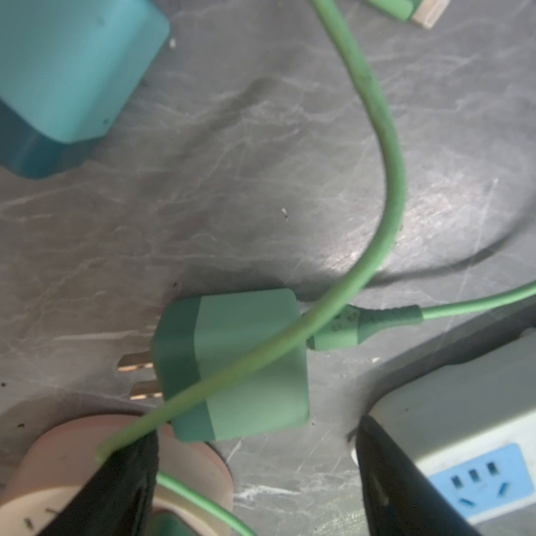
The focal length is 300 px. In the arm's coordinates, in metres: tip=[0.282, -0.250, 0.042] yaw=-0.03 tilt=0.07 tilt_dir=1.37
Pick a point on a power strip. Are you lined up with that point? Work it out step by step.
Power strip: pixel (517, 425)
Where the gripper would land: (255, 426)
Offset right in the picture: about 0.086 m
Offset up in the picture: about 0.001 m
Picture right, in the arm's axes = (cos(yaw), sin(yaw)) = (cos(-0.03), sin(-0.03)) = (1.000, -0.030)
Picture up, in the arm's axes = (-sin(yaw), cos(yaw)) = (0.030, 1.000)
Move = offset right * picture right + offset up * picture up = 0.086 * (1.000, -0.030) + 0.001 * (0.030, 1.000) = (0.086, -0.002) m
Target = tip + move = (0.282, -0.250) + (0.086, -0.002) = (0.368, -0.252) m
Length of the move = sqrt(0.086^2 + (-0.002)^2) = 0.086 m
Lined up (within 0.02 m)? 0.086 >= 0.02, so no
